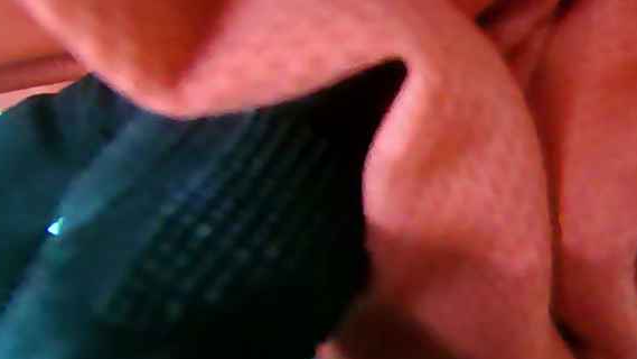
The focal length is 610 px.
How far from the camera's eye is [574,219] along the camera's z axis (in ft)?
0.190

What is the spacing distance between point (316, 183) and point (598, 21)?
0.031 metres

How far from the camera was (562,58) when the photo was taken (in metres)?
0.055

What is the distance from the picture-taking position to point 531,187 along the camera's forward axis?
5.5 cm

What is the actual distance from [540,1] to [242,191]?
0.107 ft

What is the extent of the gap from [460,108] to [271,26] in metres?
0.018

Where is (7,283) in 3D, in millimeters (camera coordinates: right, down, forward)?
(-69, 23, 155)

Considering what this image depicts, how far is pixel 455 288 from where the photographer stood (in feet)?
0.195

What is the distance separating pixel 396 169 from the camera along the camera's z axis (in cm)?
5.6

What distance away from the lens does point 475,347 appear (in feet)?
0.201

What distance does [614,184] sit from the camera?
5.7 cm

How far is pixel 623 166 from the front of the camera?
2.25 inches

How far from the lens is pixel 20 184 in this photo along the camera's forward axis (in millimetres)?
151

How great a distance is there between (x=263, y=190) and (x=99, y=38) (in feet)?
0.061

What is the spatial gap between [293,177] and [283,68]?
1.0cm

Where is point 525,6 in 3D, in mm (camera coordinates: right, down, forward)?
(20, -16, 55)

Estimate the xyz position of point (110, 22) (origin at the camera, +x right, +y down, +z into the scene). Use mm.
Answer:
(-17, -13, 54)
